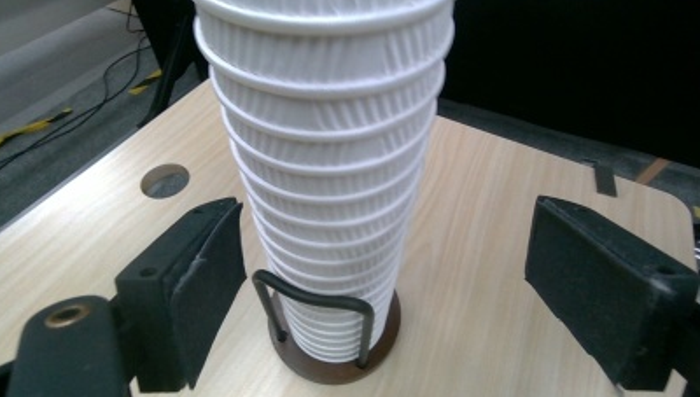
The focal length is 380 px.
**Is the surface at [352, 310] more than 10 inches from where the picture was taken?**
nope

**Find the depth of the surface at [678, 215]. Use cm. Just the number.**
40.3

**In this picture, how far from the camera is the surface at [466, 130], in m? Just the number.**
0.474

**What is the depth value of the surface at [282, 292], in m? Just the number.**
0.192

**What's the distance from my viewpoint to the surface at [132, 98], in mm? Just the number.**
1470

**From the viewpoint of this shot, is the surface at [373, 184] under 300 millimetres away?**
yep

